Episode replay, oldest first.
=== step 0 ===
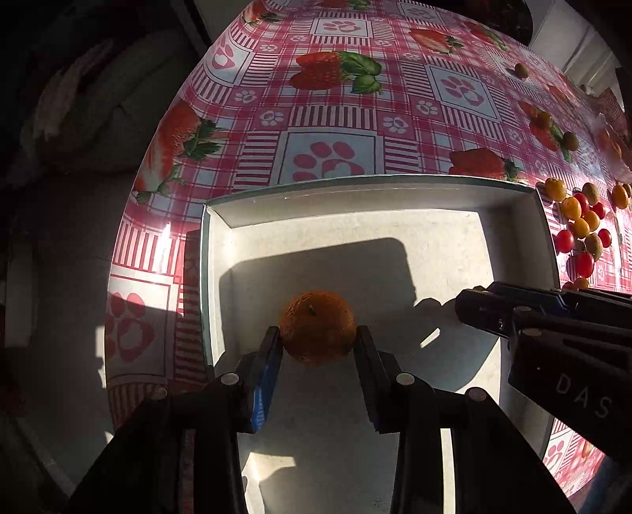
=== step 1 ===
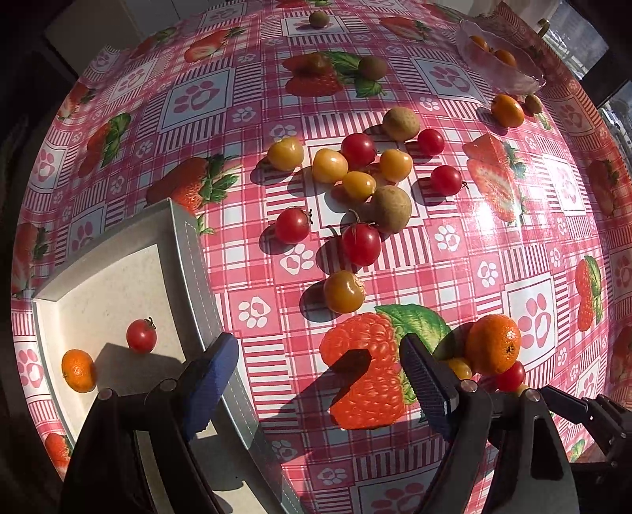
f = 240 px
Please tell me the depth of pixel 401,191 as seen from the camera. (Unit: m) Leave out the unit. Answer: 0.126
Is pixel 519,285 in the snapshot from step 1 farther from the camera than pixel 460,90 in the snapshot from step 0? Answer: No
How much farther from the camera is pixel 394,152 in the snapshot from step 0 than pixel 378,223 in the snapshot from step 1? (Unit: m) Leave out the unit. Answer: 0.023
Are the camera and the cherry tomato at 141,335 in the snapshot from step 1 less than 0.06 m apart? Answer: No
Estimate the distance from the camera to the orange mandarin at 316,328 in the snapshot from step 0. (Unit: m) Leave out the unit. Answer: 0.105
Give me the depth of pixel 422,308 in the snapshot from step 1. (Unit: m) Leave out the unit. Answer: 0.139
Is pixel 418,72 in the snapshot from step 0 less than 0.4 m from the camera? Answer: Yes
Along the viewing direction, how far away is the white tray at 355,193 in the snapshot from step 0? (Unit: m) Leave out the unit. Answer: 0.126
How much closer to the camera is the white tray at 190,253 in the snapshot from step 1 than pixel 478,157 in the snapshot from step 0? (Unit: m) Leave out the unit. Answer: 0.029
